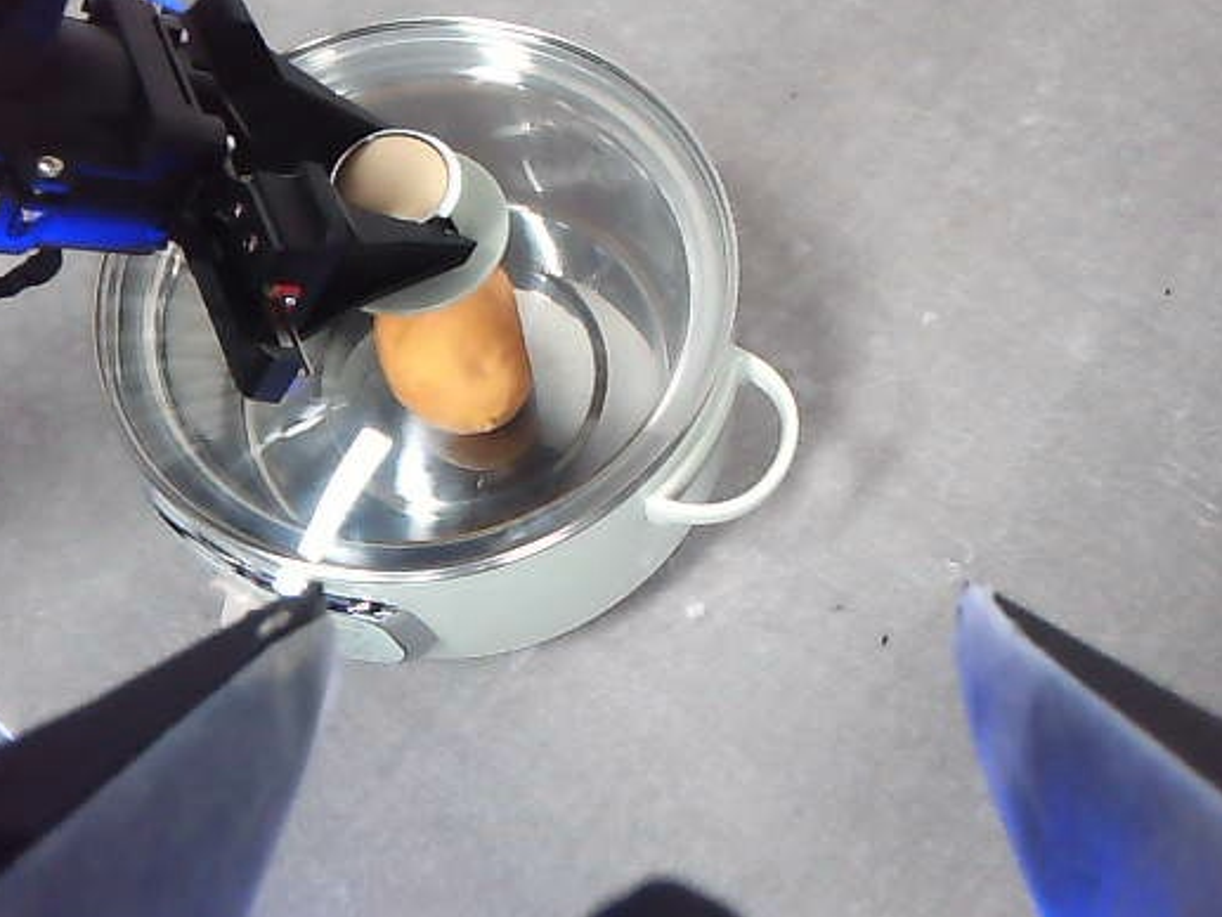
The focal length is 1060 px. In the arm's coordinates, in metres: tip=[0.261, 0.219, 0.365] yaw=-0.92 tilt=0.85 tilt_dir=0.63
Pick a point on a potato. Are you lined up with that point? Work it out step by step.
Potato: pixel (459, 367)
Spot straight below the gripper: (618, 850)
Gap right in the picture ≈ -0.069 m
Gap up in the picture ≈ 0.169 m
Picture right, in the arm's axes = (cos(yaw), sin(yaw)) = (cos(-0.92), sin(-0.92)) = (0.606, -0.796)
Picture up, in the arm's axes = (-sin(yaw), cos(yaw)) = (0.796, 0.606)
Move = gap right × picture right + gap up × picture up = -0.069 × (0.606, -0.796) + 0.169 × (0.796, 0.606) = (0.093, 0.157) m
Goal = tip + move = (0.261, 0.219) + (0.093, 0.157) = (0.354, 0.376) m
Distance to move = √(0.093² + 0.157²) = 0.182 m
Lined up (within 0.02 m)? 0.182 ≥ 0.02, so no
